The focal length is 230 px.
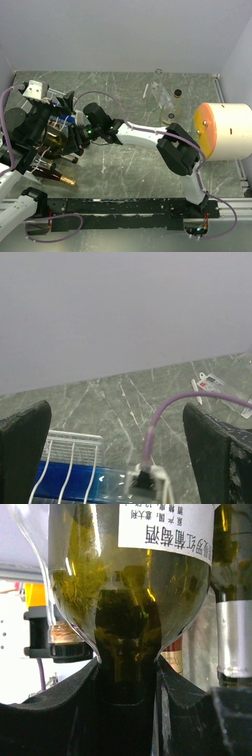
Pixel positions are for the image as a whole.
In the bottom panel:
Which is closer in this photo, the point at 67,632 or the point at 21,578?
the point at 67,632

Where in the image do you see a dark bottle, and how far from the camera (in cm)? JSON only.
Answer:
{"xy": [235, 635], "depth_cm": 16.6}

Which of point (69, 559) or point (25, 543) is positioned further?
point (25, 543)

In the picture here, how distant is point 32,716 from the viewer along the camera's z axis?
0.048 m

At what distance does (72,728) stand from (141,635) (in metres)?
0.047

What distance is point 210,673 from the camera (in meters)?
0.251

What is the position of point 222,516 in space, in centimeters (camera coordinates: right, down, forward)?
(6.9, -8.0, 15.6)

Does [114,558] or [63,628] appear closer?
[114,558]

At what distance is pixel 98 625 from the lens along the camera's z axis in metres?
0.103

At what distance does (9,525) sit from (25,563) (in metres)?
0.115

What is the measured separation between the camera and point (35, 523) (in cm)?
18.6

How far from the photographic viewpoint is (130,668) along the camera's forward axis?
0.109 m

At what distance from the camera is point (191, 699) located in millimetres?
70

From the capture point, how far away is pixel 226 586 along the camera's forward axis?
167mm

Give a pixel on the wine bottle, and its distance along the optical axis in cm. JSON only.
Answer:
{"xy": [123, 583], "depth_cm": 9.5}

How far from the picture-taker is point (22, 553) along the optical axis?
562 millimetres

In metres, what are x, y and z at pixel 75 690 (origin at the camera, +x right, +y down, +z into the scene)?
(-0.018, 0.022, 0.084)

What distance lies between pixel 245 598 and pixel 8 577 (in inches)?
22.57

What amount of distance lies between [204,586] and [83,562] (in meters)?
0.060
